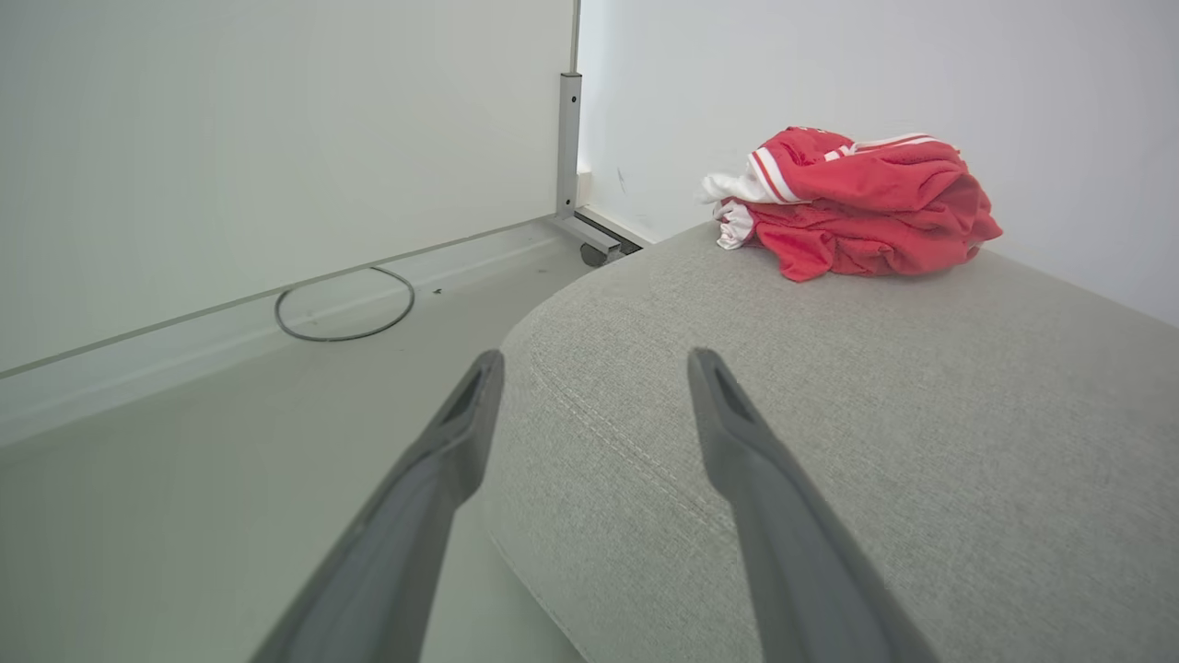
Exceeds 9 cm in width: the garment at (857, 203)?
Yes
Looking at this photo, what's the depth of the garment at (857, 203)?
About 33.0 cm
